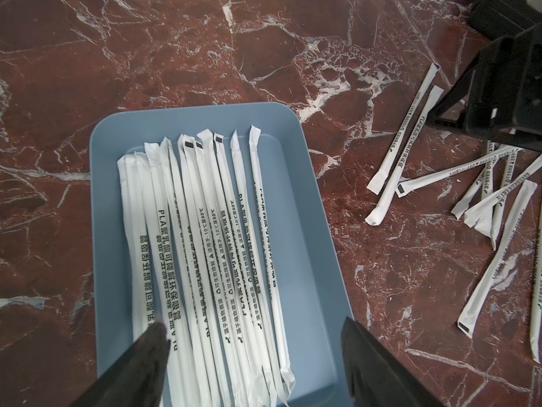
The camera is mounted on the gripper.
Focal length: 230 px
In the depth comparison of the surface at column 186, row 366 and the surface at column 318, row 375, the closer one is the surface at column 186, row 366.
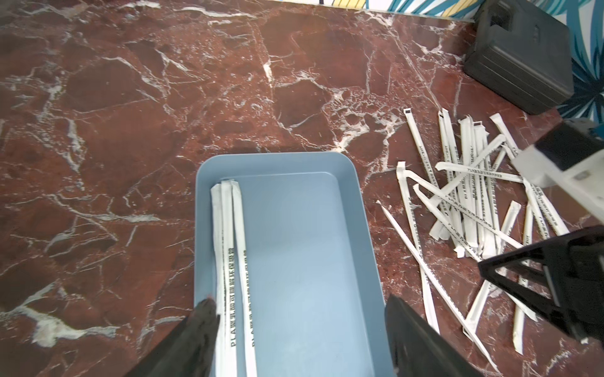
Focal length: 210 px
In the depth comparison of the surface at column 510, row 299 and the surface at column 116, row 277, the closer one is the surface at column 116, row 277.
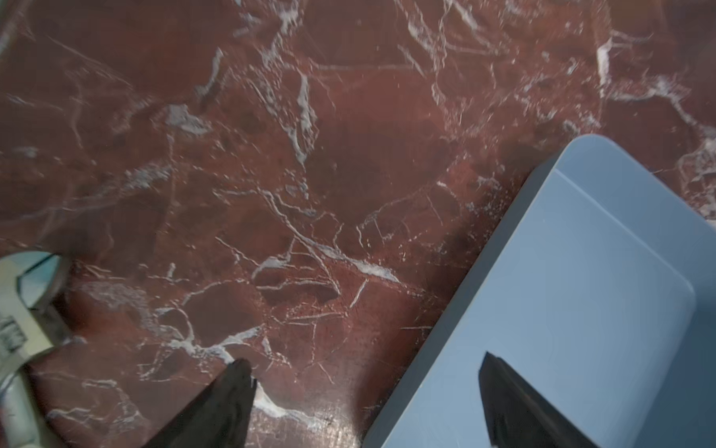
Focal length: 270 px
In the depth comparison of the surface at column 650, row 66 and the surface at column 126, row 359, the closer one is the surface at column 126, row 359.
